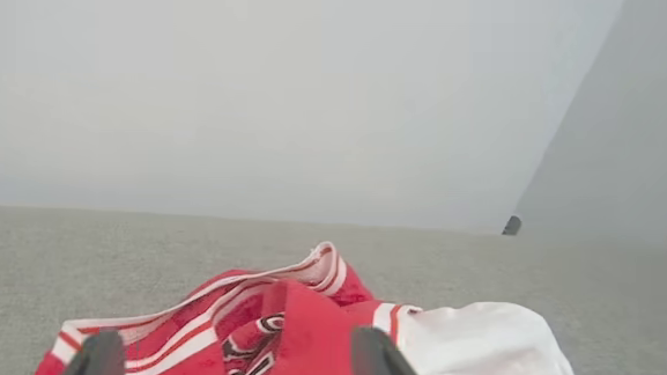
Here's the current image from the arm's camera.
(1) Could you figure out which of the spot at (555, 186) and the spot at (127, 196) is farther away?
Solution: the spot at (555, 186)
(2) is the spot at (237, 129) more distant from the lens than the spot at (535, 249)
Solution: yes
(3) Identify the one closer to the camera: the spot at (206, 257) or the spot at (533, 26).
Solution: the spot at (206, 257)
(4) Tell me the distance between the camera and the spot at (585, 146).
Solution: 92.9 cm
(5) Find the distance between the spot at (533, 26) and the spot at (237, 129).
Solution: 36.0 cm
